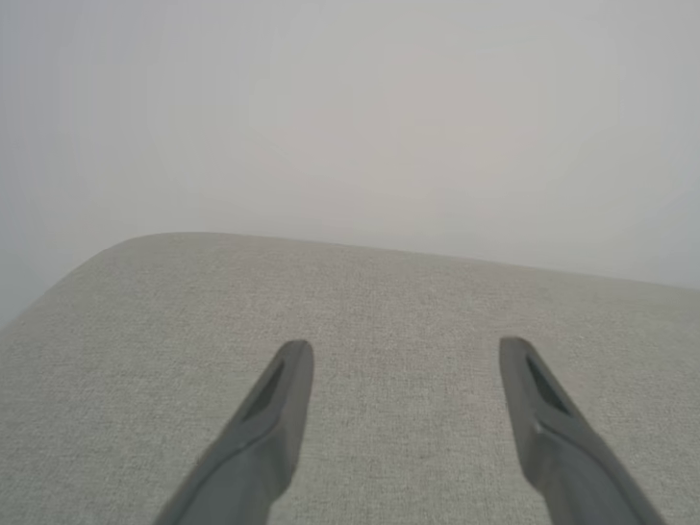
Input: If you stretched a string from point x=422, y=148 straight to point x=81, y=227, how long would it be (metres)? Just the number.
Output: 0.517
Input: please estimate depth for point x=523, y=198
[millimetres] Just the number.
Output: 668
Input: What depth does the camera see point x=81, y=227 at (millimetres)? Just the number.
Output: 754
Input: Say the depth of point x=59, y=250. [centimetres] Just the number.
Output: 77.6
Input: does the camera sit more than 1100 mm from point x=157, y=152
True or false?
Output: false
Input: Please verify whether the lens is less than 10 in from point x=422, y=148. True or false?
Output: false
